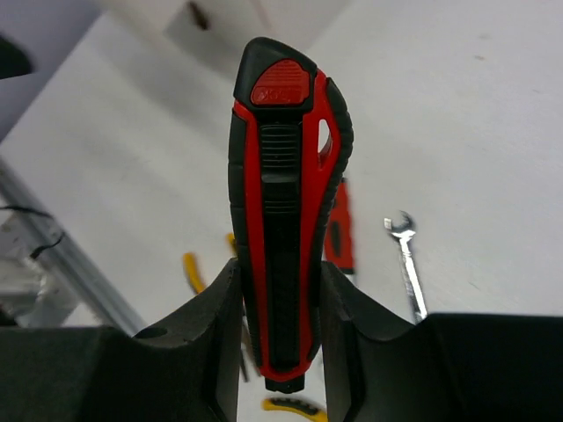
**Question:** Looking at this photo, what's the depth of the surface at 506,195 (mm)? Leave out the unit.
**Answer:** 343

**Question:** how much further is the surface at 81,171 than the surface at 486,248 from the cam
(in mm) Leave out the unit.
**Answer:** 174

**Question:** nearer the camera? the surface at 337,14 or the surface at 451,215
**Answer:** surface at 451,215

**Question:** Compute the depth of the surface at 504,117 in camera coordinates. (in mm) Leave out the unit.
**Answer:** 360

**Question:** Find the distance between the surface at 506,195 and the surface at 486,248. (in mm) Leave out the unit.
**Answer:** 58

